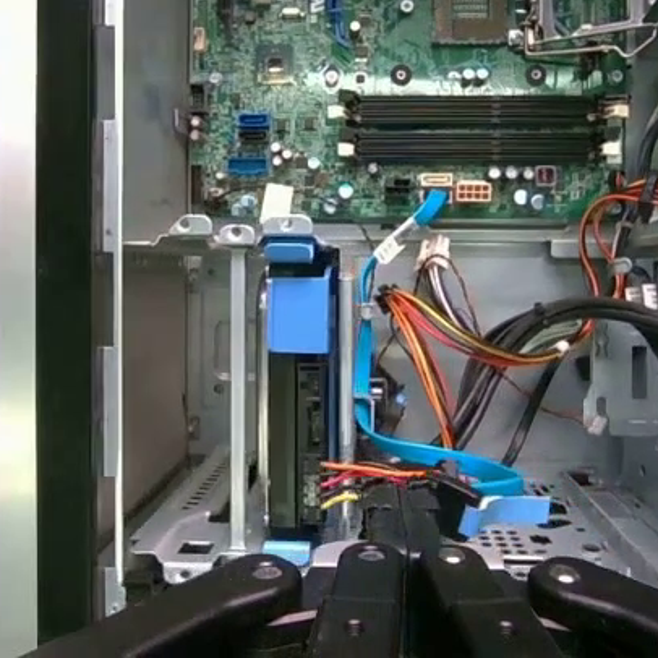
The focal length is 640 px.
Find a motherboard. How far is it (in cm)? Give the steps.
Location: (407, 38)
Endpoints: (193, 51), (629, 51)
Size in the image = 629 − 193 = 436 px
True size ≈ 24.2 cm
Depth = focal length × true size / size in the image = 640 × 24.2 / 436 = 35.5 cm
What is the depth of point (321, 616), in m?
0.10
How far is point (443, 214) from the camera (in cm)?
36.2
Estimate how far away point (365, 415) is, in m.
0.29
